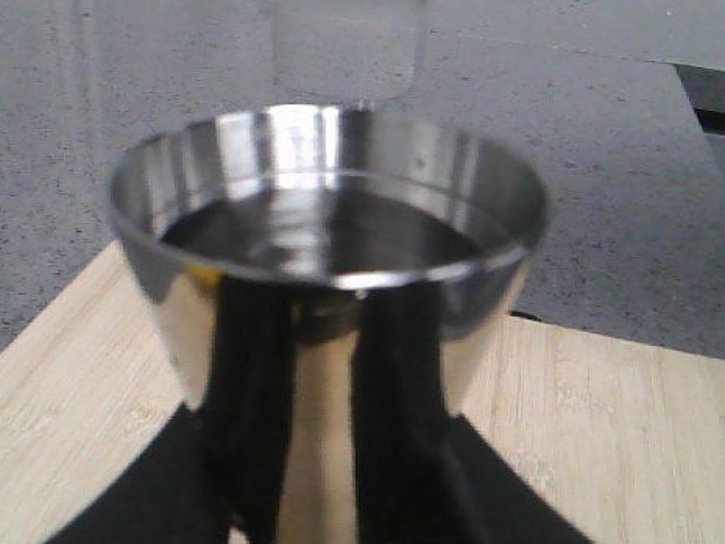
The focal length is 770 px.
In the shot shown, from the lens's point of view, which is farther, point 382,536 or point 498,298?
point 382,536

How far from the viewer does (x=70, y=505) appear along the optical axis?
9.07 inches

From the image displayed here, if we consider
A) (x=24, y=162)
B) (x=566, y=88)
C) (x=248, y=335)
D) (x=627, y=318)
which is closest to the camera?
(x=248, y=335)

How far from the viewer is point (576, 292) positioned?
387 mm

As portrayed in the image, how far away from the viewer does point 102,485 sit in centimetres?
23.7

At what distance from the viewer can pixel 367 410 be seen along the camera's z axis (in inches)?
3.00

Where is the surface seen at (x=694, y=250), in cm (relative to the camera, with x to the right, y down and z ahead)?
(18.0, -1.3, 43.3)

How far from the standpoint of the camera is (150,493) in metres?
0.079

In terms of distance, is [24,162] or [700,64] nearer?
[24,162]

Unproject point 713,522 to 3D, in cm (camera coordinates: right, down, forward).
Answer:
(10.8, 7.7, 25.5)

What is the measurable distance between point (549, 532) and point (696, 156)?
523mm

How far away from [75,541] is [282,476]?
0.022 meters

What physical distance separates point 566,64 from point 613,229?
29.7cm

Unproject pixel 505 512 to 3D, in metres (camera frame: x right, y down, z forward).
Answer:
(0.014, 0.023, 0.079)

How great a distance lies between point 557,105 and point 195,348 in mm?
570

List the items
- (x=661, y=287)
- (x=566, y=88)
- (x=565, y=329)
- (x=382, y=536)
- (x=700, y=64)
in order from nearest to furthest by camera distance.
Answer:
(x=382, y=536) → (x=565, y=329) → (x=661, y=287) → (x=566, y=88) → (x=700, y=64)

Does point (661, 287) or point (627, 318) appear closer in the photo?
point (627, 318)

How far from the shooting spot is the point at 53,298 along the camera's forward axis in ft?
1.107

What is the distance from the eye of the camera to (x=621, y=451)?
0.275 meters

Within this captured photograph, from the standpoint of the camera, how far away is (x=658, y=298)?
0.389m

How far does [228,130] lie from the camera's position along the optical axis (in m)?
0.099

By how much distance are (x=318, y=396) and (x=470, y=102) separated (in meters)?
0.543
